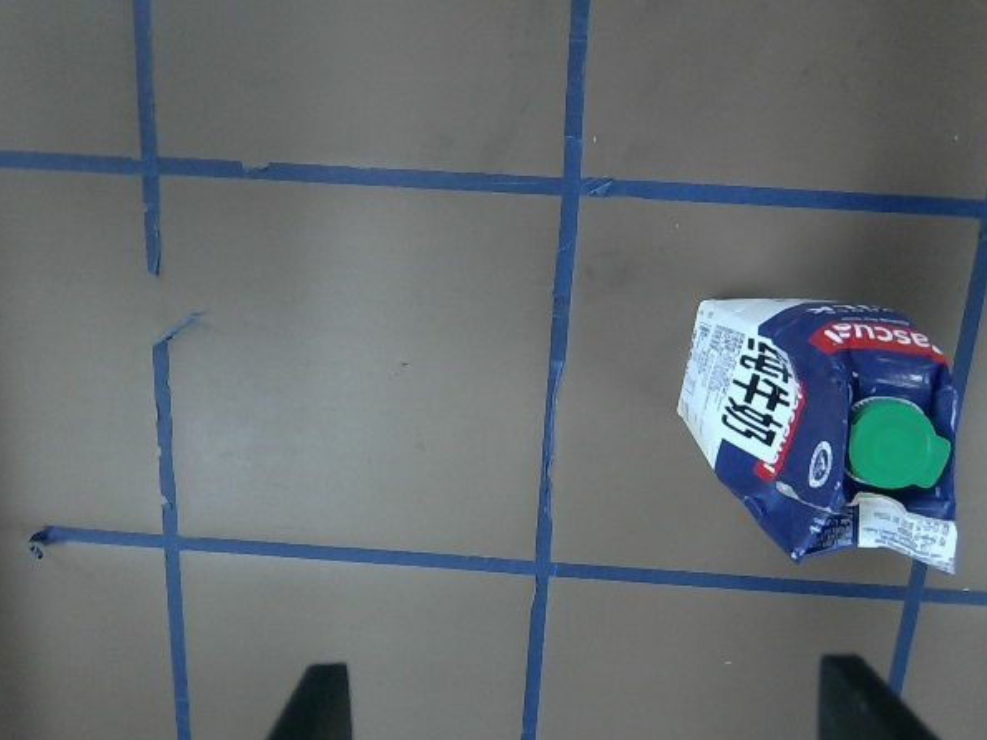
Compared with the jaws, the green cap is off to the right.
The approach depth from the fingertips to the green cap is about 11.3 centimetres.
